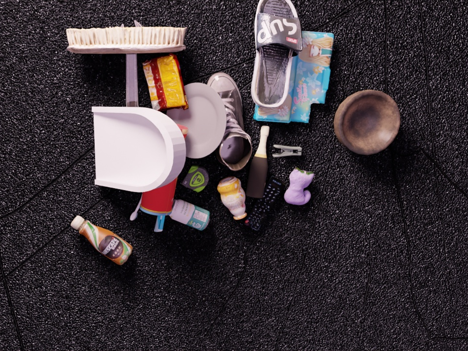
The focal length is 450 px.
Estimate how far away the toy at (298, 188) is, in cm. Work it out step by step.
Opposite edges: (304, 170), (295, 204)
True size parallel to the image plane ≈ 9.4 cm
Apparent size = √((304 - 295)² + (204 - 170)²) = 35 px
Depth = focal length × true size / apparent size = 450 × 9.4 / 35 = 120.9 cm
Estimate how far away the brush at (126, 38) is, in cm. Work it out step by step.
Opposite edges: (67, 40), (184, 40)
True size parallel to the image plane ≈ 26.4 cm
Apparent size = 184 - 67 = 117 px
Depth = focal length × true size / apparent size = 450 × 26.4 / 117 = 101.5 cm
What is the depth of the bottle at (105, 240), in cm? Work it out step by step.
Opposite edges: (72, 220), (128, 257)
True size parallel to the image plane ≈ 17.2 cm
Apparent size = √((128 - 72)² + (257 - 220)²) = 67 px
Depth = focal length × true size / apparent size = 450 × 17.2 / 67 = 115.5 cm
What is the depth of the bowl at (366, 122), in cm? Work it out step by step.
Opposite edges: (333, 122), (400, 122)
True size parallel to the image plane ≈ 17.1 cm
Apparent size = 400 - 333 = 67 px
Depth = focal length × true size / apparent size = 450 × 17.1 / 67 = 114.9 cm
